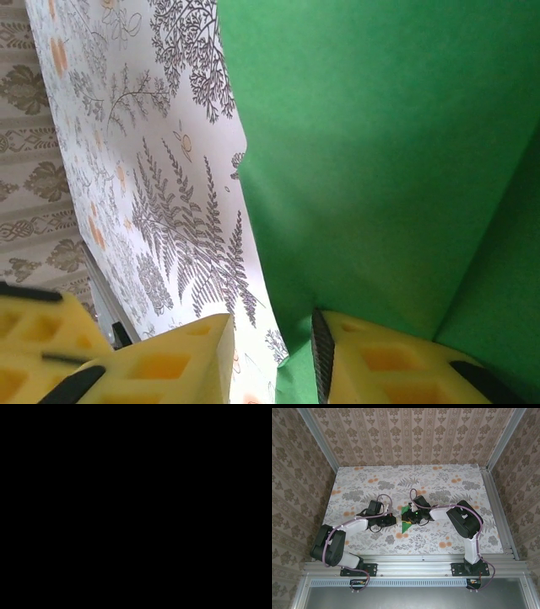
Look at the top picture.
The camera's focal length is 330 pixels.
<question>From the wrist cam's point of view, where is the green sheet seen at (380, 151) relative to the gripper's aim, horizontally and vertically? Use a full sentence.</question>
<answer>The horizontal and vertical correction to target the green sheet seen at (380, 151) is 0.021m right and 0.053m up.</answer>
